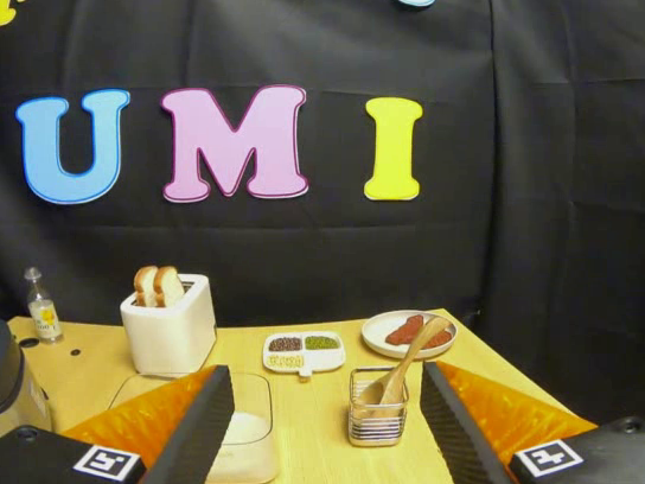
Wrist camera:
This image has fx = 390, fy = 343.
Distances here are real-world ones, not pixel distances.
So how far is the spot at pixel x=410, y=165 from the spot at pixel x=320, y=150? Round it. 27 cm
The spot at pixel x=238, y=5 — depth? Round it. 80 cm
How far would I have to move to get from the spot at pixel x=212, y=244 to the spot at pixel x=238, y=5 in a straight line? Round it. 72 cm
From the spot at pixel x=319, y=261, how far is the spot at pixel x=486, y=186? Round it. 60 cm
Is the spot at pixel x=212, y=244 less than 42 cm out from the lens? no
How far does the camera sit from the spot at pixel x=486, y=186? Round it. 111 cm
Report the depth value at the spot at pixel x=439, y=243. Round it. 110 cm
